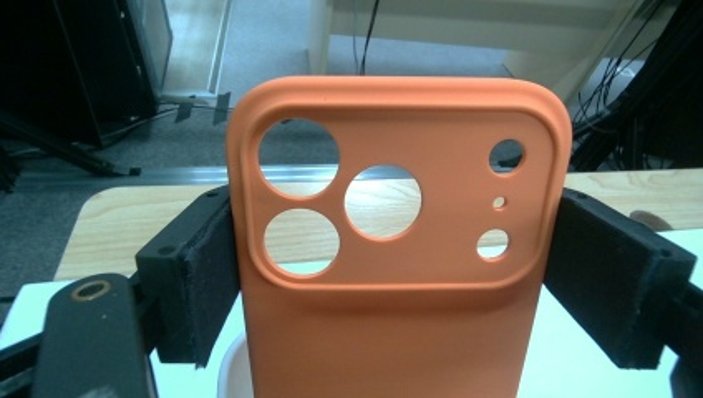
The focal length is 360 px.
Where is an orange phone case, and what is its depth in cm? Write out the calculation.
Position in the image: (403, 324)
Endpoints: (236, 237), (549, 237)
Apparent size = 549 - 236 = 313 px
True size ≈ 6.7 cm
Depth = focal length · true size / apparent size = 360 · 6.7 / 313 = 7.7 cm
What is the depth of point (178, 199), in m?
0.310
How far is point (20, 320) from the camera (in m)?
0.210
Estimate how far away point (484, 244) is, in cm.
31.7
